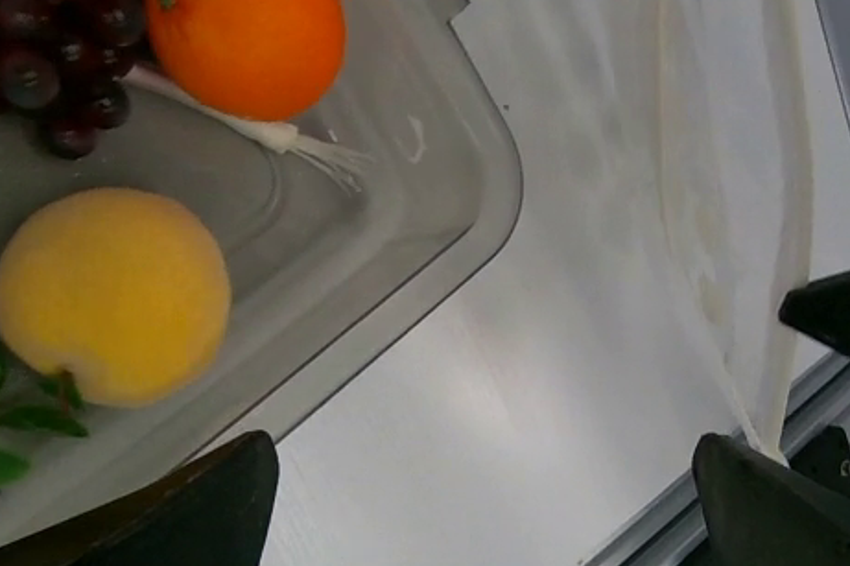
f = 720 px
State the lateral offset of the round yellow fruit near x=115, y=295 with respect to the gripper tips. My estimate is 0.129 meters left.
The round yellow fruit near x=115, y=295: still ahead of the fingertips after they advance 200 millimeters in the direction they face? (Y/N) N
